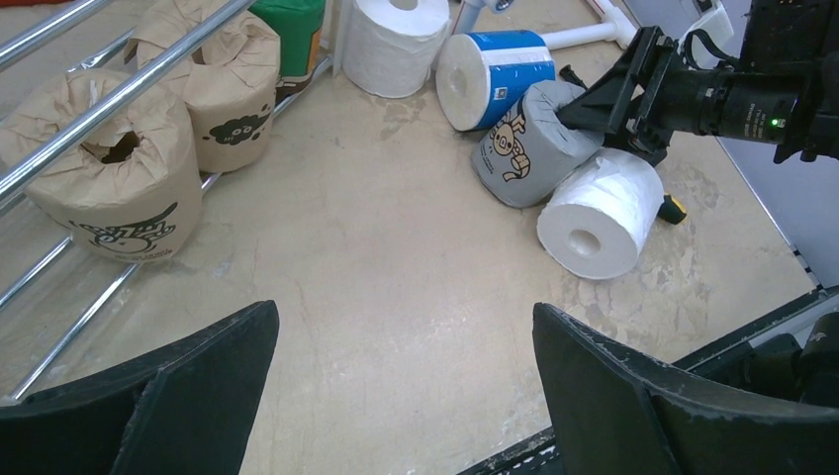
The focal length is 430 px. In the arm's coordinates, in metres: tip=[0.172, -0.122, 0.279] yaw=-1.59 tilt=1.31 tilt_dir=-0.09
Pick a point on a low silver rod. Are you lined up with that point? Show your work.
Low silver rod: at (53, 27)
Where the gripper would land if it went straight down: (334, 395)
Offset right in the image ≈ -0.194 m
Offset up in the image ≈ 0.173 m
Image right, in the arm's axes = (cos(yaw), sin(yaw)) = (cos(-1.59), sin(-1.59)) = (-0.019, -1.000)
Image up, in the arm's axes = (-sin(yaw), cos(yaw)) = (1.000, -0.019)
Move = offset right × image right + offset up × image up = -0.194 × (-0.019, -1.000) + 0.173 × (1.000, -0.019) = (0.177, 0.191) m
New position = tip + move = (0.172, -0.122) + (0.177, 0.191) = (0.349, 0.069) m
Distance to move = √(0.177² + 0.191²) = 0.260 m
Lined up (within 0.02 m)? 0.260 ≥ 0.02, so no
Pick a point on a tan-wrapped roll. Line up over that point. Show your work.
Tan-wrapped roll: at (118, 192)
Where the gripper would land if it went straight down: (334, 395)
Offset right in the image ≈ -0.156 m
Offset up in the image ≈ 0.099 m
Image right, in the arm's axes = (cos(yaw), sin(yaw)) = (cos(-1.59), sin(-1.59)) = (-0.019, -1.000)
Image up, in the arm's axes = (-sin(yaw), cos(yaw)) = (1.000, -0.019)
Move = offset right × image right + offset up × image up = -0.156 × (-0.019, -1.000) + 0.099 × (1.000, -0.019) = (0.102, 0.154) m
New position = tip + move = (0.172, -0.122) + (0.102, 0.154) = (0.274, 0.032) m
Distance to move = √(0.102² + 0.154²) = 0.185 m
Already lined up (within 0.02 m)? 0.185 ≥ 0.02, so no
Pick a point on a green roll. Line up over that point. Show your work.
Green roll: at (301, 24)
Where the gripper would land if it went straight down: (334, 395)
Offset right in the image ≈ -0.070 m
Offset up in the image ≈ 0.300 m
Image right, in the arm's axes = (cos(yaw), sin(yaw)) = (cos(-1.59), sin(-1.59)) = (-0.019, -1.000)
Image up, in the arm's axes = (-sin(yaw), cos(yaw)) = (1.000, -0.019)
Move = offset right × image right + offset up × image up = -0.070 × (-0.019, -1.000) + 0.300 × (1.000, -0.019) = (0.301, 0.064) m
New position = tip + move = (0.172, -0.122) + (0.301, 0.064) = (0.473, -0.058) m
Distance to move = √(0.301² + 0.064²) = 0.308 m
Already lined up (within 0.02 m)? 0.308 ≥ 0.02, so no
